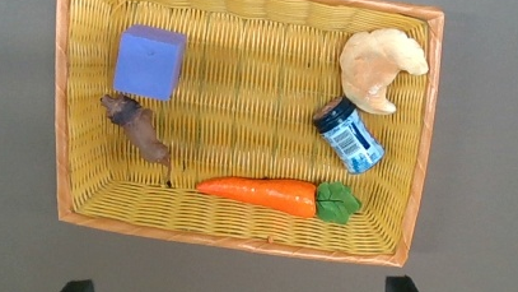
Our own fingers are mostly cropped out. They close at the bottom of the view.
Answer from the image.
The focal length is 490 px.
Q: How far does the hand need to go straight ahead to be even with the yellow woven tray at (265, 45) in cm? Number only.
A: 40.9
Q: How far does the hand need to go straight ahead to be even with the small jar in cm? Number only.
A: 37.6
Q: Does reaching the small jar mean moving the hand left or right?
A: right
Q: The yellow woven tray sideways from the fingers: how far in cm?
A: 0.3 right
